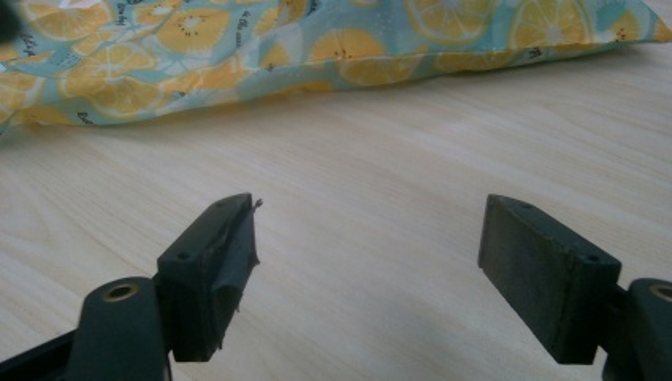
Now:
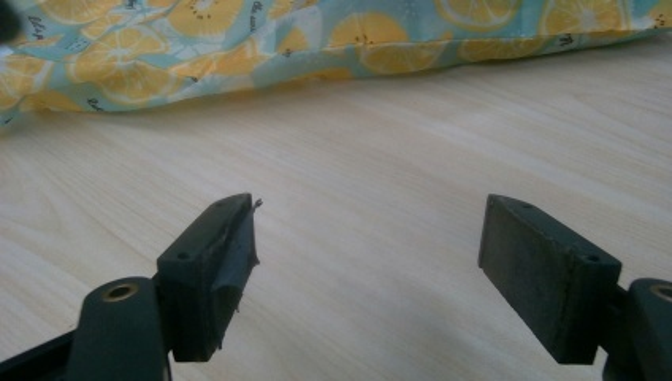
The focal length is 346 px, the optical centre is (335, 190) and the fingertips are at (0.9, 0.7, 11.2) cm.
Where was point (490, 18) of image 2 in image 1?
[462, 33]
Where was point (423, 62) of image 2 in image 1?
[401, 74]
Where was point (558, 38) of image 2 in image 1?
[527, 51]
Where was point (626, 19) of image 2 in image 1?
[590, 33]
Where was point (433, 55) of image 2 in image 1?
[409, 67]
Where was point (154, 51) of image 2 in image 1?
[143, 67]
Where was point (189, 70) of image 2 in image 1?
[177, 85]
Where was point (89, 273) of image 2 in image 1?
[77, 282]
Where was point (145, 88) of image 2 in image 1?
[134, 102]
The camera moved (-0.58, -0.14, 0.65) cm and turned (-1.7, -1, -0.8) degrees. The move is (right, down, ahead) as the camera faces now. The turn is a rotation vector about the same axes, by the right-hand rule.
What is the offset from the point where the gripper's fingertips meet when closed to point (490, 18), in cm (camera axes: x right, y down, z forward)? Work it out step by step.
Match in image 1: (462, 33)
Lens distortion: small
With the camera's turn undone = (462, 33) rotated by (1.7, 1, 0.8) degrees = (473, 21)
Disparity in x = 473 − 490 = -17 px
Pixels from centre = 473 − 335 = 138 px
Depth = (focal length × move right − pixels from centre × move ahead) ÷ disparity = (346 × (-0.58) − 138 × 0.65) ÷ (-17) = (-200.68 − 89.7) ÷ (-17) = -290.38 ÷ (-17) = 17.1 cm
Right of the camera ≈ 7.8 cm
Down from the camera ≈ -8.6 cm
From the fingertips = (right, down, depth) − fingertips = (7.8, -8.6, 17.1) − (0.9, 0.7, 11.2) = (6.9, -9.3, 5.9) cm
Is that point where the fingertips would close? no
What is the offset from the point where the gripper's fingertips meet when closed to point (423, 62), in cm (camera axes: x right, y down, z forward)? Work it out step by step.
Match in image 1: (401, 74)
Lens distortion: small, but the parallax is too slight for a reliable depth
Depth by eye ≈ 17.6 cm
Right of the camera = (x − centre x) × depth ÷ focal length = (423 − 335) × 17.6 ÷ 346 = 4.5 cm
Down from the camera = (y − centre y) × depth ÷ focal length = (62 − 190) × 17.6 ÷ 346 = -6.5 cm
From the fingertips = (right, down, depth) − fingertips = (4.5, -6.5, 17.6) − (0.9, 0.7, 11.2) = (3.6, -7.2, 6.4) cm
Is that point where the fingertips would close? no
